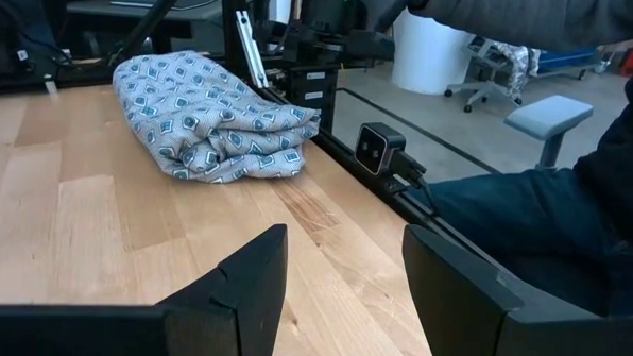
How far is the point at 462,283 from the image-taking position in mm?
72

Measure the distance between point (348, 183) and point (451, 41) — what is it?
3.023 m

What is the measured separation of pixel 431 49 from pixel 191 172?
309.2cm

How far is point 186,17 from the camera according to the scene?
2.777ft

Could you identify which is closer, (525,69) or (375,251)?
(375,251)

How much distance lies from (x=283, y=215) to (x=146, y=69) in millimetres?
335

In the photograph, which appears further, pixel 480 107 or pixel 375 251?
pixel 480 107

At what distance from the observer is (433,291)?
0.279 ft

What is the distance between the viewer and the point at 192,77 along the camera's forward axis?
500mm

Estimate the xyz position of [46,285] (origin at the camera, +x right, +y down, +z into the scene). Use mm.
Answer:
(-189, 75, 235)

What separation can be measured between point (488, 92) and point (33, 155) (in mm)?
3271

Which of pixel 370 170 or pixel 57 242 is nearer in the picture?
pixel 57 242

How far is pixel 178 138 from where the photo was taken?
1.055ft

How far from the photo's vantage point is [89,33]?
0.839m

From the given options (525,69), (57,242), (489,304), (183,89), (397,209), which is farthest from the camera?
(525,69)

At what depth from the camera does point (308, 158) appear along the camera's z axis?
416 millimetres

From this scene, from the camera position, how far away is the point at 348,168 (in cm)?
40.4

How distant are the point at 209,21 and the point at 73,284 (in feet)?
2.601

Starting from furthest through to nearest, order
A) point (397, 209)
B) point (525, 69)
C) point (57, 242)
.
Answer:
point (525, 69), point (397, 209), point (57, 242)

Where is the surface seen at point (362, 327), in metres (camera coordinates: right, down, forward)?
(0.030, 0.099, 0.227)

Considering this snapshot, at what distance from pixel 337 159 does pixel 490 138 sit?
7.722 feet

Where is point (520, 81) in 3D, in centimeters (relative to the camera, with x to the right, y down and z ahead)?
(162.7, -77.0, 274.5)

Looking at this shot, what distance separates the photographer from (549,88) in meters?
3.249
